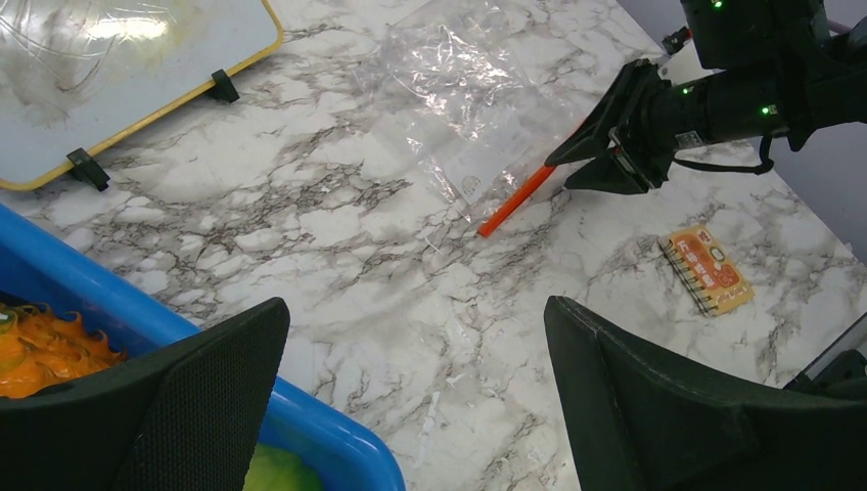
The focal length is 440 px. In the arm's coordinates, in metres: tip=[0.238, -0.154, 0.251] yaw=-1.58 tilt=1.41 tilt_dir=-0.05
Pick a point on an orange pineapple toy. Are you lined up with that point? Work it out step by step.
Orange pineapple toy: pixel (52, 353)
Going straight down, the gripper lands at: (350, 424)
Offset right in the picture ≈ -0.163 m
Offset up in the picture ≈ 0.010 m
Picture right, in the arm's axes = (cos(yaw), sin(yaw)) = (cos(-1.58), sin(-1.58)) = (-0.009, -1.000)
Picture up, in the arm's axes = (-sin(yaw), cos(yaw)) = (1.000, -0.009)
Move = offset right * picture right + offset up * picture up = -0.163 * (-0.009, -1.000) + 0.010 * (1.000, -0.009) = (0.011, 0.163) m
Target = tip + move = (0.238, -0.154) + (0.011, 0.163) = (0.249, 0.009) m
Length of the move = sqrt(0.011^2 + 0.163^2) = 0.163 m
Lined up (within 0.02 m)? 0.163 >= 0.02, so no
